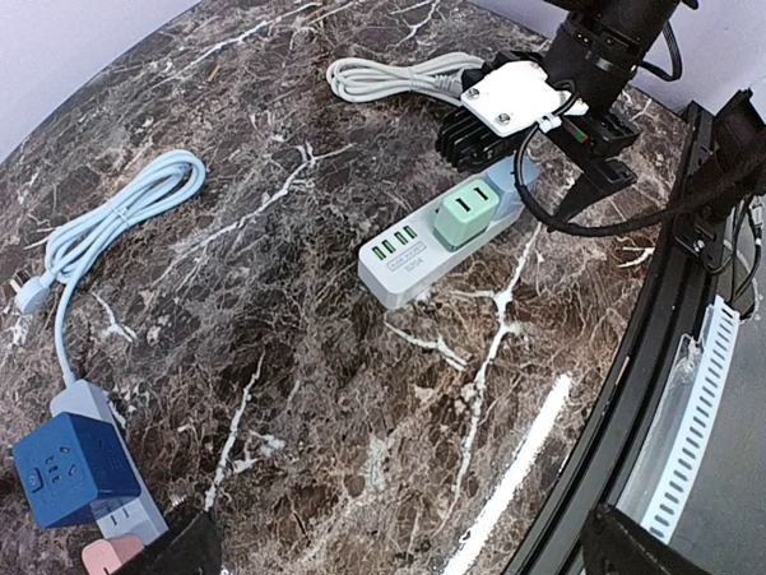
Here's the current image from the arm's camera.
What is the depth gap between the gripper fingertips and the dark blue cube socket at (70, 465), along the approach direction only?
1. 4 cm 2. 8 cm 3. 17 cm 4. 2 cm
2

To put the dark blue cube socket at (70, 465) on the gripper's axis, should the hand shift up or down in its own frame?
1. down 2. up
1

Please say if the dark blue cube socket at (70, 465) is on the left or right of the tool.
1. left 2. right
1

